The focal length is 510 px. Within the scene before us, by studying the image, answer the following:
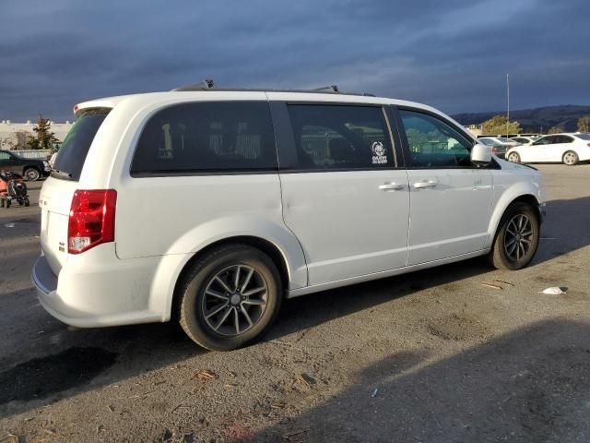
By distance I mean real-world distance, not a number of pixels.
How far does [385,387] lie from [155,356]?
170cm

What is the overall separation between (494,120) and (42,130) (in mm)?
53311

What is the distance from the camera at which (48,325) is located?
14.4 ft

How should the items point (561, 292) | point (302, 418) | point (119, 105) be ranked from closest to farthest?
point (302, 418) < point (119, 105) < point (561, 292)

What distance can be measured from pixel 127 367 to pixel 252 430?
124 centimetres

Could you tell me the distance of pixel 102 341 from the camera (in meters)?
4.05

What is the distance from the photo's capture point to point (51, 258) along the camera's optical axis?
365 cm

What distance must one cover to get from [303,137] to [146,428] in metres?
2.36

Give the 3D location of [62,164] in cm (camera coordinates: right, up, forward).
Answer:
(-176, 43, 386)

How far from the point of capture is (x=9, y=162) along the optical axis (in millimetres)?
23359

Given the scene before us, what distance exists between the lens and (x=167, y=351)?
386cm

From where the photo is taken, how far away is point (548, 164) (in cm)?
2384

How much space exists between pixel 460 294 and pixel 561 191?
377 inches

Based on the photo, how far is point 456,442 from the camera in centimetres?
264

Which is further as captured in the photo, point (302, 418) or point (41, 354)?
point (41, 354)

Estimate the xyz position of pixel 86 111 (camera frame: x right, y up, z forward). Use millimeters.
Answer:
(-1606, 847, 3928)

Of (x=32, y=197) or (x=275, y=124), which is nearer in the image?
(x=275, y=124)

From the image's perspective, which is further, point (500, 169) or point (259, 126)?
point (500, 169)

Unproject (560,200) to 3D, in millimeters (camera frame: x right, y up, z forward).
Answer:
(5818, 455, 11211)

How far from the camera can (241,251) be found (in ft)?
12.1

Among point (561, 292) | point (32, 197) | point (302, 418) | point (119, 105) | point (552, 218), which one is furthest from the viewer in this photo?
point (32, 197)

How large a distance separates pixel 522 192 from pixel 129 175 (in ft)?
13.6

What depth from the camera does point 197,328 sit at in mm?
3611
